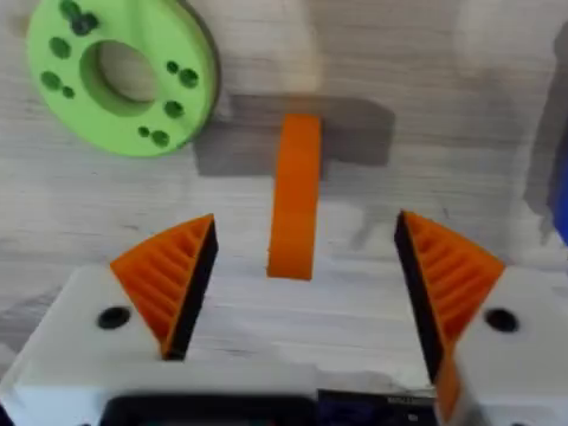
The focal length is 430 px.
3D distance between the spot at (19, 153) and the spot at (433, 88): 24 cm
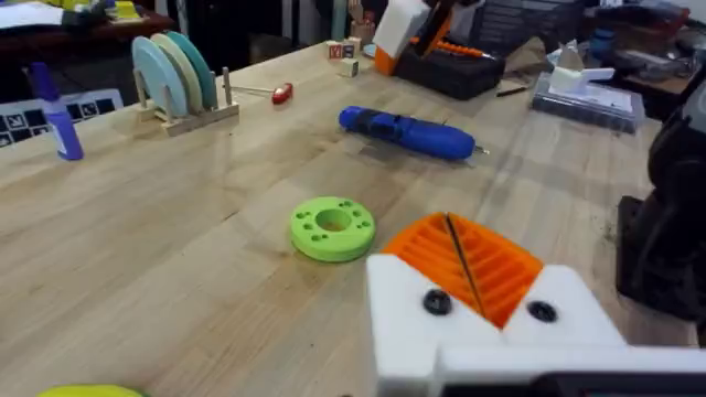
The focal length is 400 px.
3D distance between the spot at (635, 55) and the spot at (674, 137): 111 cm
